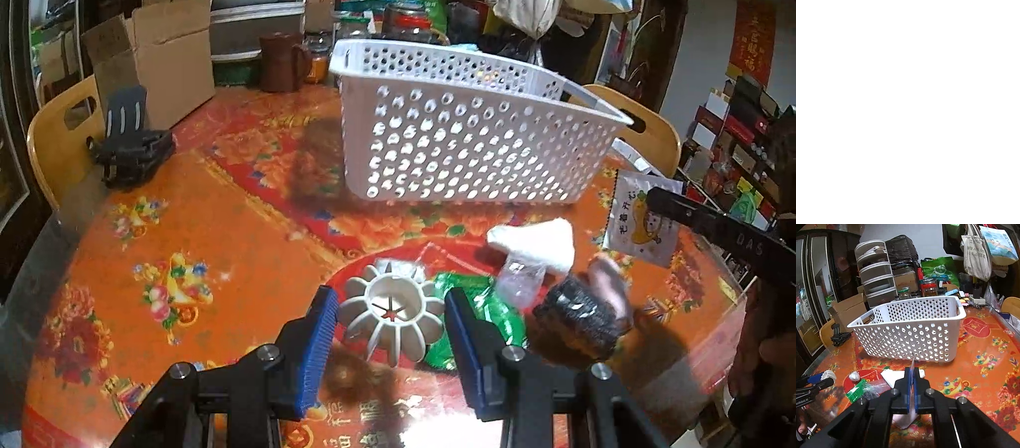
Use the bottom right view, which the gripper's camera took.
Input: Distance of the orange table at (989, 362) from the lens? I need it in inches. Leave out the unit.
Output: 7.8
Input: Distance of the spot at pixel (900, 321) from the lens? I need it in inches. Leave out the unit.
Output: 7.7
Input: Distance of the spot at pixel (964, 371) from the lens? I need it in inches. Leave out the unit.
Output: 7.9
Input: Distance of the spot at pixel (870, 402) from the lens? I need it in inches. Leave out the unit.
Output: 2.6
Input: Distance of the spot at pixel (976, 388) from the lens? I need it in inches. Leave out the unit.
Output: 6.3
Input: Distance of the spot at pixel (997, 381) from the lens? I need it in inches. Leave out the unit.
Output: 5.9
